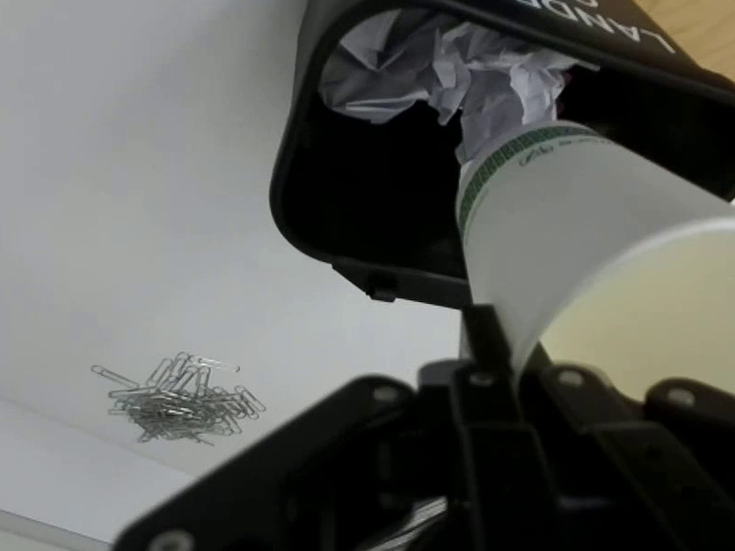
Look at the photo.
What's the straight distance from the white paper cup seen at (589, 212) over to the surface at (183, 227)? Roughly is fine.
38 centimetres
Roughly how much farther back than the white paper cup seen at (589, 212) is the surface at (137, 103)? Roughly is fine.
26 centimetres
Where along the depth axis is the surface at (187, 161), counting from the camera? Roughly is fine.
45 centimetres
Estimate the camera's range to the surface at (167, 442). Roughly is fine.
69 centimetres
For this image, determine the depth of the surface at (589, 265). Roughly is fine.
13 centimetres
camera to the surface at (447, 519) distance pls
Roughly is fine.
9 centimetres
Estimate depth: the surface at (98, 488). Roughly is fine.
64 centimetres
